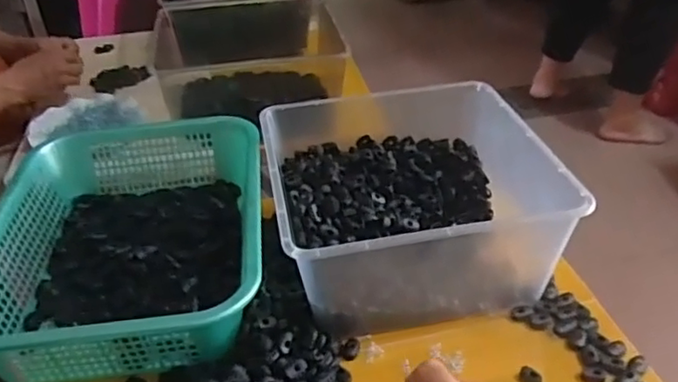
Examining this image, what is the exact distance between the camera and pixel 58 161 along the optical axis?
815mm

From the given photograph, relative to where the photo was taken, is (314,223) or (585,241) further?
(585,241)

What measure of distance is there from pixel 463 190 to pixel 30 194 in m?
0.538

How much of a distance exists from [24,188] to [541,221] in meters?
0.628

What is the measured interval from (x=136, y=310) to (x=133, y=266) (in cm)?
6.8

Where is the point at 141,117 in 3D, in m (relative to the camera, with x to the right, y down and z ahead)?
(-0.325, -0.121, 1.017)

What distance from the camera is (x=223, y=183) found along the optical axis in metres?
0.865

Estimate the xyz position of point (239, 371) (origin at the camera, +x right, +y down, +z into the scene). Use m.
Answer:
(-0.092, 0.166, 0.567)

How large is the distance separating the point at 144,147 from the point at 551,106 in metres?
1.513

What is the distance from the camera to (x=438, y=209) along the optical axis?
768mm

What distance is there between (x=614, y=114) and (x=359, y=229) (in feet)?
4.674

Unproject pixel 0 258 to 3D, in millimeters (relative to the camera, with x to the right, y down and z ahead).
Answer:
(-364, 73, 663)

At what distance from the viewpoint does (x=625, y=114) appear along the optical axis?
183.8cm

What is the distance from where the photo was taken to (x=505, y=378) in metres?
0.595

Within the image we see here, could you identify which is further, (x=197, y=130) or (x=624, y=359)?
(x=197, y=130)

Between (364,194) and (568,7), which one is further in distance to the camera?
(568,7)

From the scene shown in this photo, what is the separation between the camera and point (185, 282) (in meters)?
0.693

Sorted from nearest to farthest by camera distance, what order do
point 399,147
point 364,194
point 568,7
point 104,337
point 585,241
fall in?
1. point 104,337
2. point 364,194
3. point 399,147
4. point 585,241
5. point 568,7

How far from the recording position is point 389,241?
1.852 feet

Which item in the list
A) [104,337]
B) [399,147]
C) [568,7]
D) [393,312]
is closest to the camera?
[104,337]

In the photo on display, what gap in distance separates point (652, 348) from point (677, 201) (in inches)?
15.32

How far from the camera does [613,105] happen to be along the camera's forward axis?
185.3 cm

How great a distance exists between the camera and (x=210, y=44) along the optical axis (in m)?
1.535
